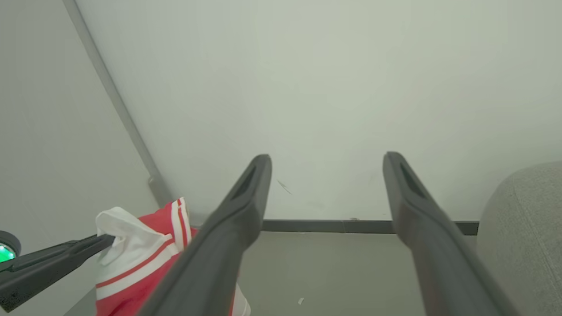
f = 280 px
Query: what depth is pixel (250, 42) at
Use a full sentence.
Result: Measured from the camera, pixel (250, 42) is 65.8 cm away.
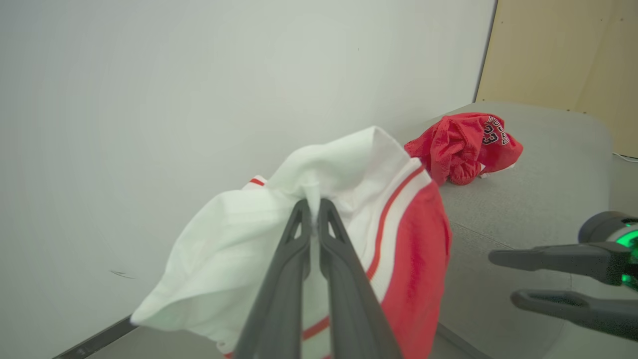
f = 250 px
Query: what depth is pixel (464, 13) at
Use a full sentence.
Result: Measured from the camera, pixel (464, 13) is 123.9 cm away.
